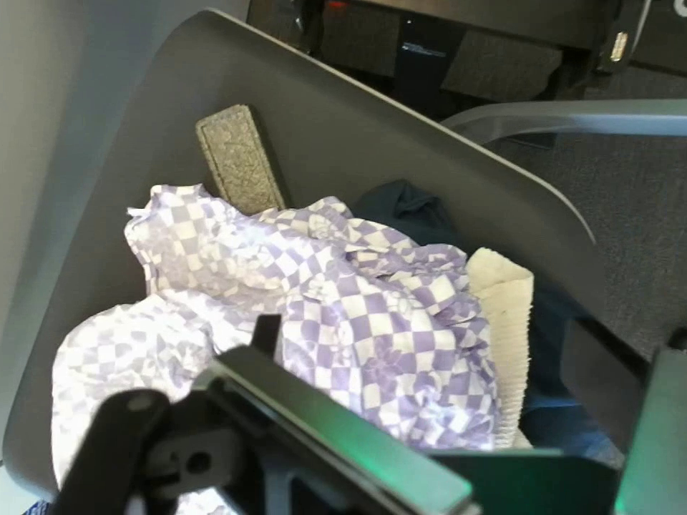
Range to point (635, 60)?
[A] 39.1 centimetres
[B] 18.1 centimetres
-> [A] 39.1 centimetres
Tell me if point (382, 373) is farther away than point (389, 199).
[A] Yes
[B] No
-> [B] No
What's the distance from my viewpoint to point (54, 60)?
[A] 35.2 centimetres
[B] 53.3 centimetres
-> [B] 53.3 centimetres
What's the depth of point (283, 78) in this frame?
[A] 43.4 centimetres
[B] 60.8 centimetres
[C] 85.3 centimetres
-> [A] 43.4 centimetres
Which of point (537, 410) and point (551, 118) is the camera farther from?
[A] point (551, 118)
[B] point (537, 410)
-> [B] point (537, 410)
